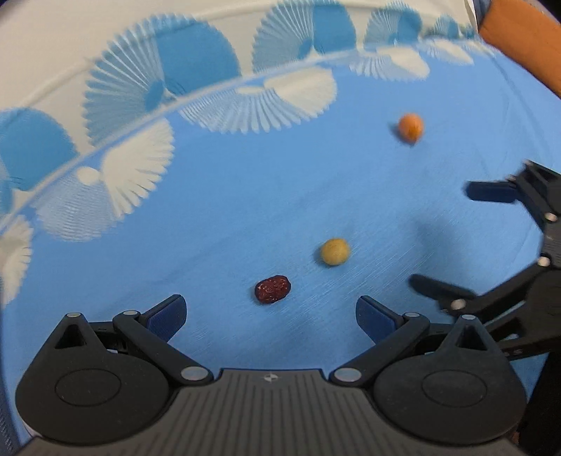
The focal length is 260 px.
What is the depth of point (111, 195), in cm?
31.2
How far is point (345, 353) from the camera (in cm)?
19.5
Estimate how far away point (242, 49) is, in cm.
36.6
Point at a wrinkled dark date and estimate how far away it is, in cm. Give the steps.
Pixel: (273, 288)
Edge pixels: (255, 297), (289, 282)
Span in the image = √((289 - 255)² + (297 - 282)²) = 37 px
Real span ≈ 3.2 cm
Depth = focal length · real span / span in the image = 260 · 3.2 / 37 = 22.5 cm
